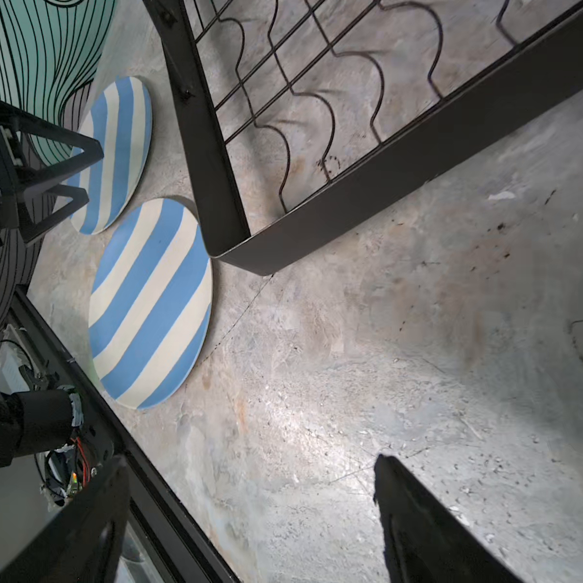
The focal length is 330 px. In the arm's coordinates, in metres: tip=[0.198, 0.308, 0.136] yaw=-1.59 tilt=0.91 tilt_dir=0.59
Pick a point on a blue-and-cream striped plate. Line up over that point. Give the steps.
Blue-and-cream striped plate: pixel (153, 284)
Spot straight below the gripper: (373, 426)
Offset right in the picture ≈ -0.212 m
Offset up in the picture ≈ 0.111 m
Picture right, in the arm's axes = (cos(yaw), sin(yaw)) = (cos(-1.59), sin(-1.59)) = (-0.019, -1.000)
Picture up, in the arm's axes = (-sin(yaw), cos(yaw)) = (1.000, -0.019)
Move = offset right × picture right + offset up × picture up = -0.212 × (-0.019, -1.000) + 0.111 × (1.000, -0.019) = (0.115, 0.210) m
Goal = tip + move = (0.198, 0.308) + (0.115, 0.210) = (0.313, 0.518) m
Length of the move = √(0.115² + 0.210²) = 0.239 m
Lined up before moving (within 0.02 m)? 0.239 ≥ 0.02, so no
